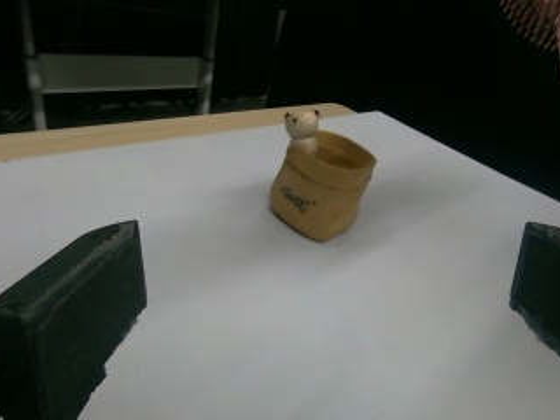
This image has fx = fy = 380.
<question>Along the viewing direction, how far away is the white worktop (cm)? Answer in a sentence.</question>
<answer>The white worktop has a depth from the camera of 29.0 cm.</answer>
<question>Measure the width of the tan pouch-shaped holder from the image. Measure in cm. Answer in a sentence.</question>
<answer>The estimated width of the tan pouch-shaped holder is 7.4 cm.</answer>
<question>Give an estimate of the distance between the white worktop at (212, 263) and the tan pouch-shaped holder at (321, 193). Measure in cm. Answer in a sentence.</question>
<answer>The real-world distance between the white worktop and the tan pouch-shaped holder is approximately 10.4 cm.</answer>
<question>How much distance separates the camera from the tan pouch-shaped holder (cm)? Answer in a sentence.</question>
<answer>The estimated depth of the tan pouch-shaped holder from the camera is 31.6 cm.</answer>
